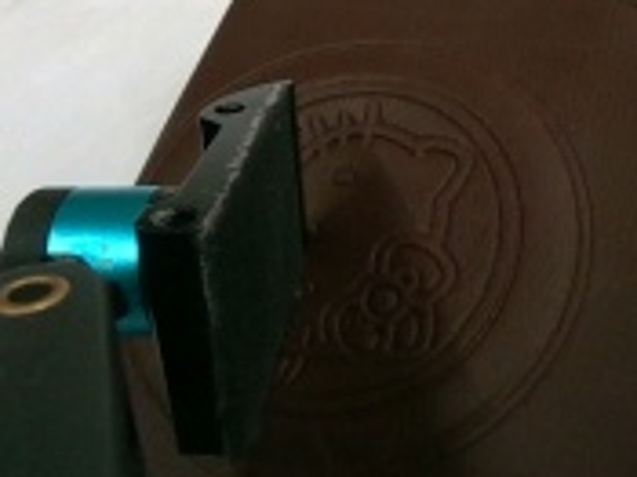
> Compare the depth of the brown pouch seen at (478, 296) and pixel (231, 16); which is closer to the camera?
That's the brown pouch seen at (478, 296).
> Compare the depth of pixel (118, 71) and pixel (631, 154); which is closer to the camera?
That's pixel (631, 154).
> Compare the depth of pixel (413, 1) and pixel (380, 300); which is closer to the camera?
That's pixel (380, 300).
